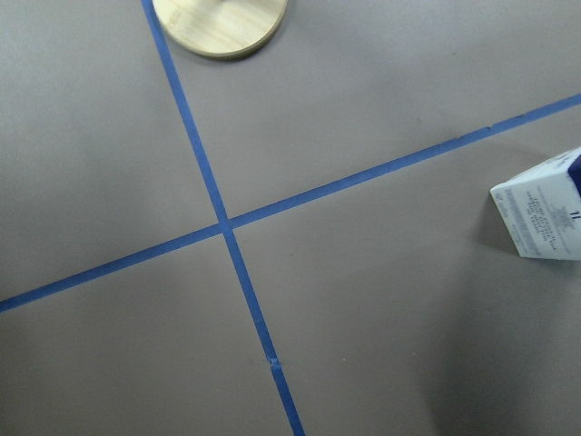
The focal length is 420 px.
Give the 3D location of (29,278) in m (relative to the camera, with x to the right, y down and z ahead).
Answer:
(-0.244, 0.054, 0.393)

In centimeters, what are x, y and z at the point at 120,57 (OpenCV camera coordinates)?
(-16.2, -15.4, 40.0)

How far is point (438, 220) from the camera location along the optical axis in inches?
15.69

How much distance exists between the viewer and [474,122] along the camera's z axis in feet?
1.316

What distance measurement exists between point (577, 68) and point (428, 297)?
0.263 meters

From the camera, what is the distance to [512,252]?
1.306 feet

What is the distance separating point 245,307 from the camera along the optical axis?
394 millimetres

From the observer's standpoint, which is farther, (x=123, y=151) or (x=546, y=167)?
(x=123, y=151)

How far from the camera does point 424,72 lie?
1.318 ft

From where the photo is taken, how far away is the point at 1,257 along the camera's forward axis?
0.394 meters

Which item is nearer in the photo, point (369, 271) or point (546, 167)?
point (546, 167)

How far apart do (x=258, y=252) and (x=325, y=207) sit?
0.076 meters

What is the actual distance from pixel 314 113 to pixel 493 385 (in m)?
0.306

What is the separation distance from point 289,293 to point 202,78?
21.9 centimetres

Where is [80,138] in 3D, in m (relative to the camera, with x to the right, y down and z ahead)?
(-0.198, -0.077, 0.398)

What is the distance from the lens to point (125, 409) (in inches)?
15.36

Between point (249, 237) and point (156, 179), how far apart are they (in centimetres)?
10.3

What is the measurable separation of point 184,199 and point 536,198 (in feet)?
0.992

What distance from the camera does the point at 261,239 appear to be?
0.397 metres

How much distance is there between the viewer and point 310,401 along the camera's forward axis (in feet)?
1.287

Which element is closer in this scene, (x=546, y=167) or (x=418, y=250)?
(x=546, y=167)
